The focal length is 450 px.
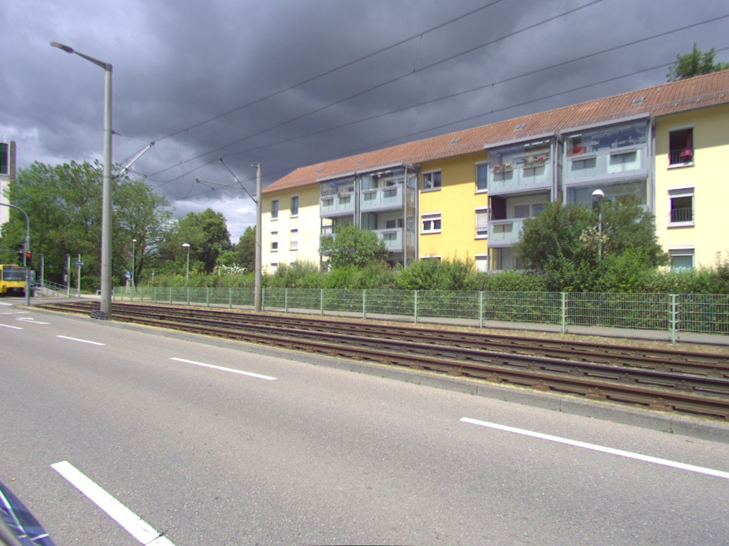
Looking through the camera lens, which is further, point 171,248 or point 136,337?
point 171,248

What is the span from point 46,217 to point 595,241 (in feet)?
259

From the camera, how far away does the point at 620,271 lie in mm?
13352

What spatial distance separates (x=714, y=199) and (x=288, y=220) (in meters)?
27.5

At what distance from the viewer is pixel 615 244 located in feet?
46.6

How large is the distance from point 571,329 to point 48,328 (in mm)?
15854

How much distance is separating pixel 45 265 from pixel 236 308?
50.0 metres

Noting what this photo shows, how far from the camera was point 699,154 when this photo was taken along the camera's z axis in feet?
64.5

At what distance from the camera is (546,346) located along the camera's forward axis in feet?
31.7

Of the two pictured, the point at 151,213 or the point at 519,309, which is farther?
the point at 151,213

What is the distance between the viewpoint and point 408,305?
731 inches

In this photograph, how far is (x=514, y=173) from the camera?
23074 millimetres

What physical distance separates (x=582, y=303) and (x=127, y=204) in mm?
64211

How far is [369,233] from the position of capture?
25835 millimetres

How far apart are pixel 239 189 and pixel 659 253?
17.1 metres

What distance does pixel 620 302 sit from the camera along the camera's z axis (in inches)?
529

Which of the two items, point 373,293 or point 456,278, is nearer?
point 456,278

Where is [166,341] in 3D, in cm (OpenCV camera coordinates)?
(-474, 158, 1085)

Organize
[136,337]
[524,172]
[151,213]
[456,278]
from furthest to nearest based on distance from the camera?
[151,213] → [524,172] → [456,278] → [136,337]

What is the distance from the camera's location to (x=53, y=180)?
60.3m

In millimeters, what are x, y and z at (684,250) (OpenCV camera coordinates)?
(14063, -951, 20046)

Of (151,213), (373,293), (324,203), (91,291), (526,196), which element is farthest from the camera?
(151,213)

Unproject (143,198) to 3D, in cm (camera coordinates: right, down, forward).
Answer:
(-3224, -1056, 6633)
